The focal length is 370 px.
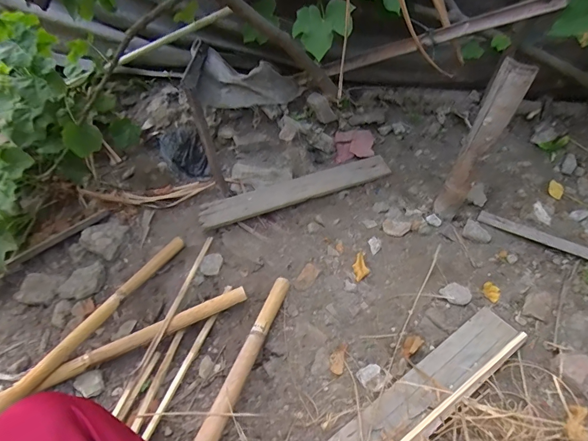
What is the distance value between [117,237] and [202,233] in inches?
9.13

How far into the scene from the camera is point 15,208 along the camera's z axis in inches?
43.93

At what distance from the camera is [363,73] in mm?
1191

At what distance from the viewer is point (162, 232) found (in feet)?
3.607

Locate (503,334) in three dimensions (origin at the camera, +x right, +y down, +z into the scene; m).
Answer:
(0.469, 0.256, 0.802)

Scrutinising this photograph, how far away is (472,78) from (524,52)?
0.505 feet

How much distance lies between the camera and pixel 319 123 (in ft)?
4.144

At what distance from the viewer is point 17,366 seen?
2.931ft

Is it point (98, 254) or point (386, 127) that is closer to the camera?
point (98, 254)

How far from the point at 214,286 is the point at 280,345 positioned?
241 mm

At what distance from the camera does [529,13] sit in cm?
75.6

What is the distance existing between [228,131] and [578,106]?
1.148 meters

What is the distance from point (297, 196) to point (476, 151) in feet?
1.640

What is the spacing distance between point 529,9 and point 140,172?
114.9cm

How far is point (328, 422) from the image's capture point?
28.42 inches

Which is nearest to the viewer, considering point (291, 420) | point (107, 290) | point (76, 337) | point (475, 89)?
point (291, 420)

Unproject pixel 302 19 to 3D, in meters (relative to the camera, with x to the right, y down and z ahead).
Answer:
(0.021, -0.469, 0.855)

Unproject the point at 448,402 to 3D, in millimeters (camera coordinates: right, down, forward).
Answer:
(157, 185, 367)

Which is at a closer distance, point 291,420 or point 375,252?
point 291,420

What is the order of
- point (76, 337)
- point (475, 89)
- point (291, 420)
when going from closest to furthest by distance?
1. point (291, 420)
2. point (76, 337)
3. point (475, 89)

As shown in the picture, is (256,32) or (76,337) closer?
(76,337)

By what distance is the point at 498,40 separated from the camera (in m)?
0.976

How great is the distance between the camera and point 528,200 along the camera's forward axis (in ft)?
3.380
